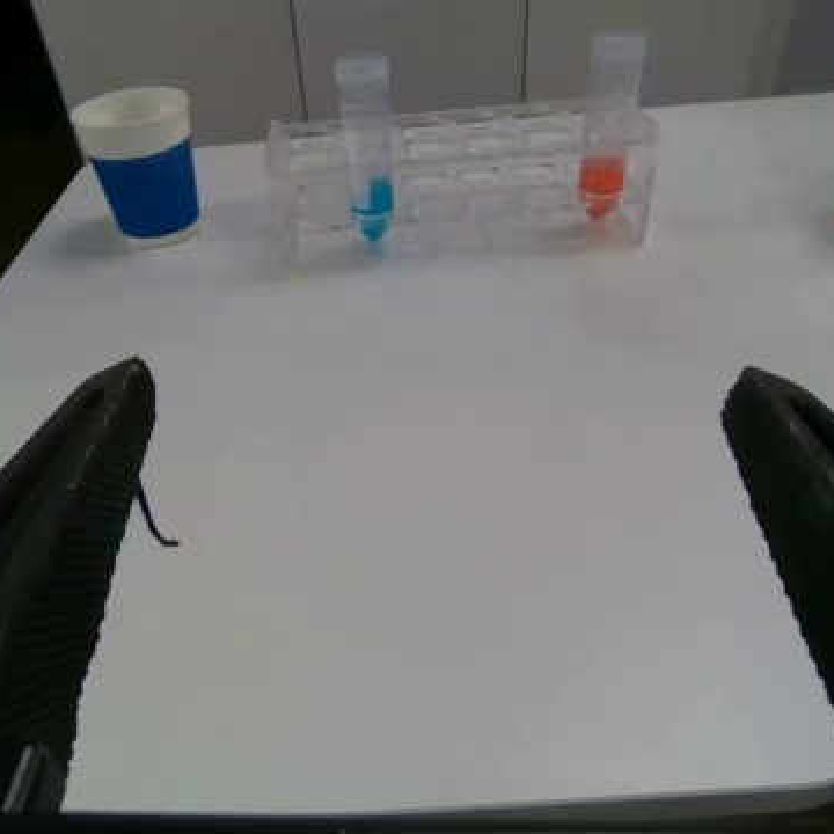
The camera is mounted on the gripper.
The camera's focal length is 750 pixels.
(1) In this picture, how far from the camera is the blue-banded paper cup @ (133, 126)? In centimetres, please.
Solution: 47.4 centimetres
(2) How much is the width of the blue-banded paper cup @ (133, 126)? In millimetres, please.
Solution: 65 millimetres
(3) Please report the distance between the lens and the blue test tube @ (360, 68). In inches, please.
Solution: 17.2 inches
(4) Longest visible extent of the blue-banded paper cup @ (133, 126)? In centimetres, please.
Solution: 10.6 centimetres
